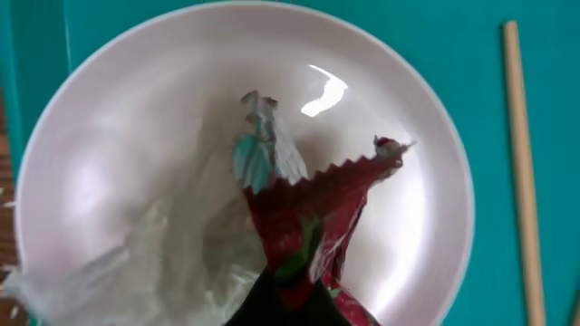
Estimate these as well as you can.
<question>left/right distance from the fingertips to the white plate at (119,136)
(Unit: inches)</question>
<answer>left by 2.8 inches</answer>
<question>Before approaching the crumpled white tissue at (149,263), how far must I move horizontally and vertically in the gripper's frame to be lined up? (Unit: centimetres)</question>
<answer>left by 6.4 centimetres; down by 2.6 centimetres</answer>
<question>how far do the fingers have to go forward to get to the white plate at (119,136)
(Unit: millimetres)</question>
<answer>46 millimetres</answer>
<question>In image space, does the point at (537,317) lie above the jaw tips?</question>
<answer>no</answer>
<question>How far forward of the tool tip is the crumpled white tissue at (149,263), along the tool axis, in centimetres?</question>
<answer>2.8 centimetres</answer>
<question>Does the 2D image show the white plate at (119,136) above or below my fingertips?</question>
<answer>above</answer>
